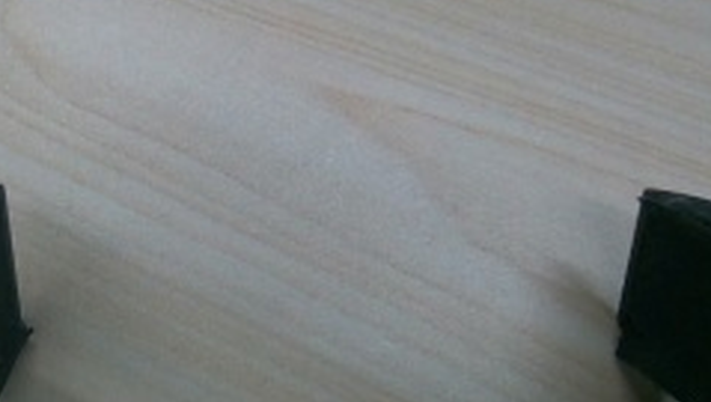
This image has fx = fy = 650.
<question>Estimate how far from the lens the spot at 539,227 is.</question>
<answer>Around 11.1 centimetres.</answer>
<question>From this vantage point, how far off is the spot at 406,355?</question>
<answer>The camera is 9.9 centimetres from the spot at 406,355.</answer>
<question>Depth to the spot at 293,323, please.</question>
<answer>Estimated at 9.9 centimetres.</answer>
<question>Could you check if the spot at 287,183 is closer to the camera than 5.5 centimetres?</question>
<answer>no</answer>
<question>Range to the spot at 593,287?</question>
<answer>Maybe 10.8 centimetres.</answer>
